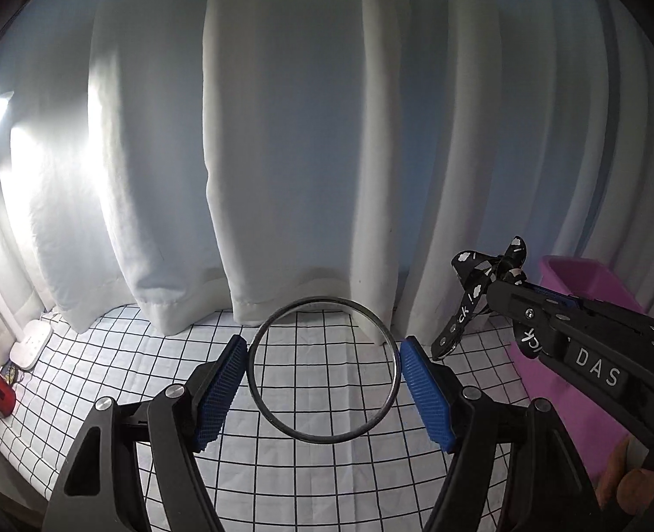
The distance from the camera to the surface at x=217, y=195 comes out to 27 cm.
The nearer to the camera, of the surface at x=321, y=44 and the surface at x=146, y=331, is the surface at x=321, y=44.
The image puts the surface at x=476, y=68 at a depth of 18 cm.
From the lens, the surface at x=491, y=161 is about 25 cm away.
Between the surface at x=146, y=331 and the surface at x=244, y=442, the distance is 28 cm.
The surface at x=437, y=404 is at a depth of 7 cm.
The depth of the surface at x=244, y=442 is 27 cm.
